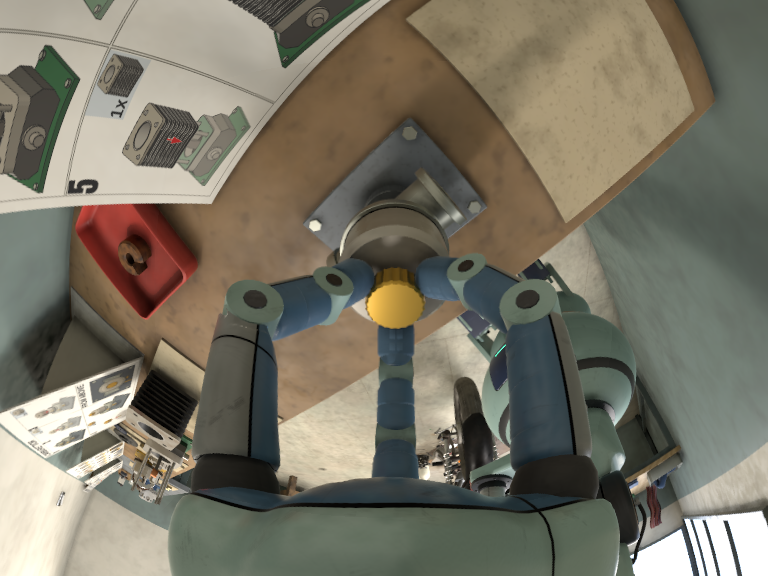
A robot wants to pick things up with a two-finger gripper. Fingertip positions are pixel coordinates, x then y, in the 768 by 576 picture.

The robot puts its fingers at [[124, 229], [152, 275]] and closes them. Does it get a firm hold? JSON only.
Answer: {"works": true}

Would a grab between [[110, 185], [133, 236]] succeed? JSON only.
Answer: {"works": false, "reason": "finger_hits_object"}

